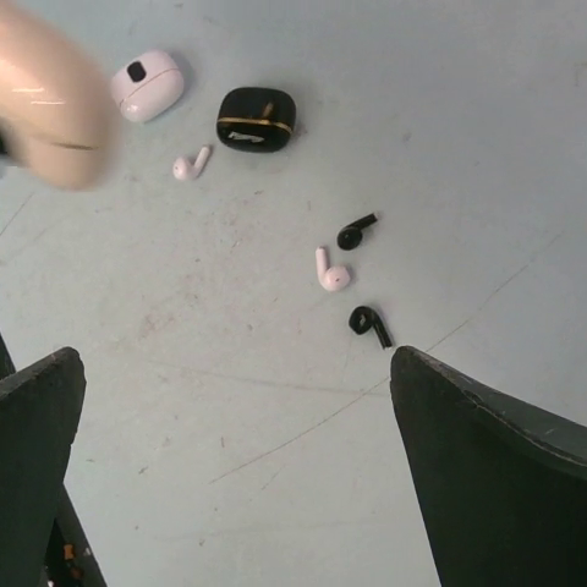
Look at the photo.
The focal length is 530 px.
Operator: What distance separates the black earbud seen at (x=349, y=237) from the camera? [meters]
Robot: 0.330 meters
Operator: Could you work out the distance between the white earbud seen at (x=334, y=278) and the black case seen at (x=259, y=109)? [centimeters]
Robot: 12.3 centimeters
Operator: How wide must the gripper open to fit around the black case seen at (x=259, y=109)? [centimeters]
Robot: 5.2 centimeters
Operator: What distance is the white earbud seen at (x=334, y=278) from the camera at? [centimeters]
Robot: 32.9 centimeters
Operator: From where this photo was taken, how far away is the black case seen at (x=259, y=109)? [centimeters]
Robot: 35.0 centimeters
